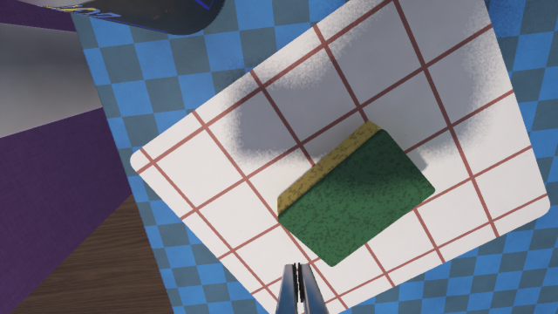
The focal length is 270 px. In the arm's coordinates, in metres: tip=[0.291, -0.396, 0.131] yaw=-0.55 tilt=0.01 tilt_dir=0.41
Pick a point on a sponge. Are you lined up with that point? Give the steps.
Sponge: pixel (352, 194)
Going straight down, the gripper lands at: (286, 179)
Offset right in the image ≈ 0.048 m
Offset up in the image ≈ 0.002 m
Image right, in the arm's axes = (cos(yaw), sin(yaw)) = (cos(-0.55), sin(-0.55)) = (0.853, -0.523)
Image up, in the arm's axes = (-sin(yaw), cos(yaw)) = (0.523, 0.853)
Move = offset right * image right + offset up * image up = 0.048 * (0.853, -0.523) + 0.002 * (0.523, 0.853) = (0.042, -0.023) m
Target = tip + move = (0.291, -0.396) + (0.042, -0.023) = (0.333, -0.419) m
Length of the move = sqrt(0.042^2 + (-0.023)^2) = 0.048 m
Lined up (within 0.02 m)? 0.048 >= 0.02, so no
